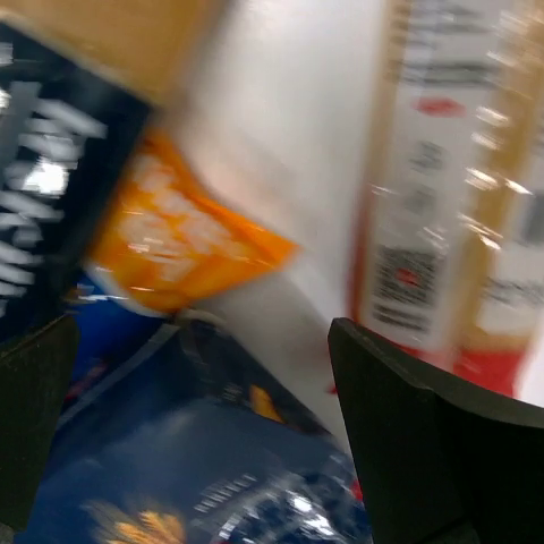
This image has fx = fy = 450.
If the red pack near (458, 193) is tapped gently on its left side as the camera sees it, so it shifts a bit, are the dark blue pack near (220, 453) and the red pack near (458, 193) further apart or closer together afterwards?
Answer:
further apart
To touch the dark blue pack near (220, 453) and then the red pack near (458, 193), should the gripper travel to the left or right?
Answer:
right
